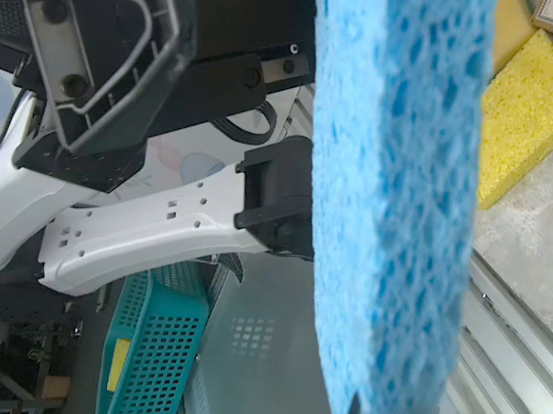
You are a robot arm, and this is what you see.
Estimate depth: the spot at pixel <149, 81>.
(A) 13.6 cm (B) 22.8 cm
A
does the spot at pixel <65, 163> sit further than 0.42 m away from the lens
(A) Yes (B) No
B
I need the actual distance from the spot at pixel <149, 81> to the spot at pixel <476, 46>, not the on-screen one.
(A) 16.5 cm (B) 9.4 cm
B
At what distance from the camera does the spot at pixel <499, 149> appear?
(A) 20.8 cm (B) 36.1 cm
B
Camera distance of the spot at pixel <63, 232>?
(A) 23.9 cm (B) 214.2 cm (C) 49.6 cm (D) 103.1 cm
C
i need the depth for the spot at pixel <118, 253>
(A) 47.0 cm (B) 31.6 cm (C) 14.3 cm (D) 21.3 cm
A
